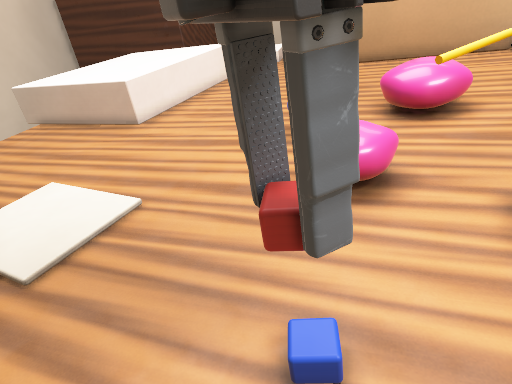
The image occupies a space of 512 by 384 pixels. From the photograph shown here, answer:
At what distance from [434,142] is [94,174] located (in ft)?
1.895

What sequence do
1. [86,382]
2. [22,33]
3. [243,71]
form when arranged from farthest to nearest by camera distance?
[22,33] > [86,382] > [243,71]

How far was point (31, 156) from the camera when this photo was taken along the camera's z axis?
0.795 metres

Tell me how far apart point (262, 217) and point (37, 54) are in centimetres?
227.3

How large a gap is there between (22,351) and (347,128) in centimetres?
33.4

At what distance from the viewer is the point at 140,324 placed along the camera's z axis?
31.7cm

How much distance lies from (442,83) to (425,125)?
77mm

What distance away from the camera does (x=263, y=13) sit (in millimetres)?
117

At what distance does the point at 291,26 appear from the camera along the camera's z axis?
12.1cm

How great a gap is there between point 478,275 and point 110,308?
334mm

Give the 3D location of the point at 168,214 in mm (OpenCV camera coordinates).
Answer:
(-118, 30, 480)

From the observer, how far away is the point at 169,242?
1.383 feet

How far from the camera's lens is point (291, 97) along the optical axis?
0.457 ft

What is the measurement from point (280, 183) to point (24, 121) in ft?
7.007

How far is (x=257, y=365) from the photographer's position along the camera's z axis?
26.5 cm

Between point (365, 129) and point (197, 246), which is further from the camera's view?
point (365, 129)

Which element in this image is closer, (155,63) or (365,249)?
(365,249)

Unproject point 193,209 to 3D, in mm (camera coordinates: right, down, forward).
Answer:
(-84, 24, 481)

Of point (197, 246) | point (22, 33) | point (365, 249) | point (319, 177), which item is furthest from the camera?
point (22, 33)

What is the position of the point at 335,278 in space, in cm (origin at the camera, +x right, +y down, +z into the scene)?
(7.4, 8.0, 33.1)

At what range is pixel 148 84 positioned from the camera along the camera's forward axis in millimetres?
905

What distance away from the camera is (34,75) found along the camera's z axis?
6.385ft

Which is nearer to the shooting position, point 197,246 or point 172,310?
point 172,310
